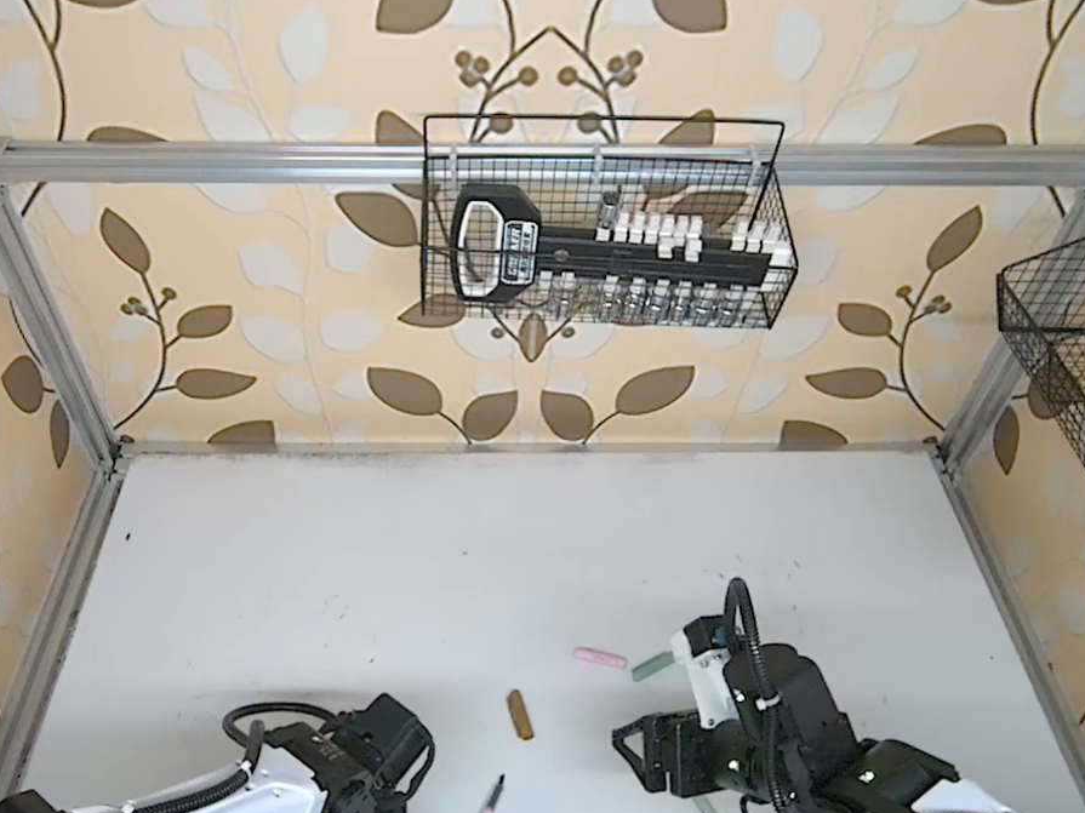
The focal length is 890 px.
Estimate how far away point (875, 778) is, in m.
0.603
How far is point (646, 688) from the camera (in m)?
0.999
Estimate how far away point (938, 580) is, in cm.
108.3
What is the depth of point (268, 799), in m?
0.578
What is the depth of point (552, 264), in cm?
86.4
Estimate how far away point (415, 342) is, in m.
1.122
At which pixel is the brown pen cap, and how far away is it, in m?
(523, 722), 0.961 m
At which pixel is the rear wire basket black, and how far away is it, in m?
(532, 218), 0.828 m
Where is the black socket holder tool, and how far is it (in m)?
(622, 267), 0.855 m
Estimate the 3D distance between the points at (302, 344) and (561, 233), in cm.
41.8
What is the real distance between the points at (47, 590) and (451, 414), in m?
0.572
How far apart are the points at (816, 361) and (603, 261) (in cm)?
42.1
